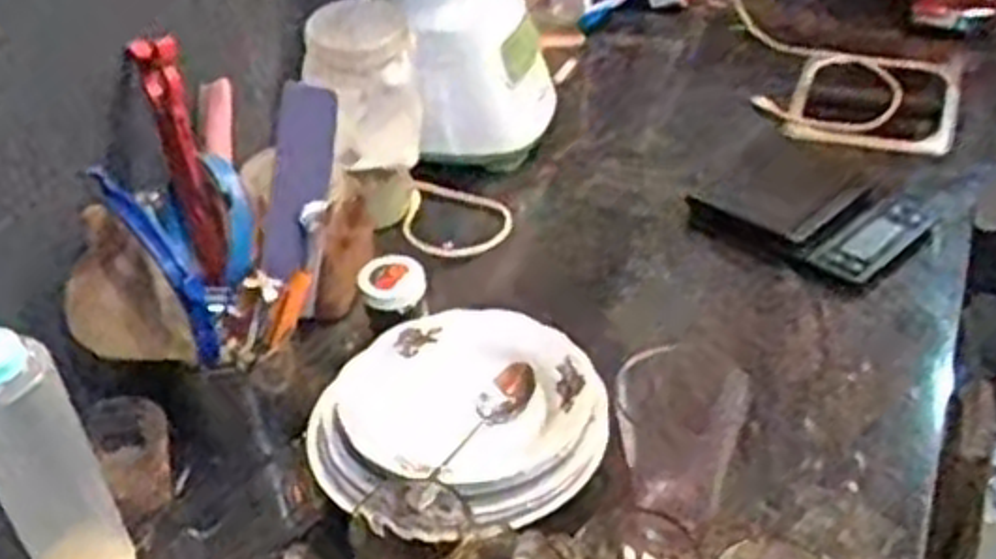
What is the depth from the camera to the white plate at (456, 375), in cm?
89.6
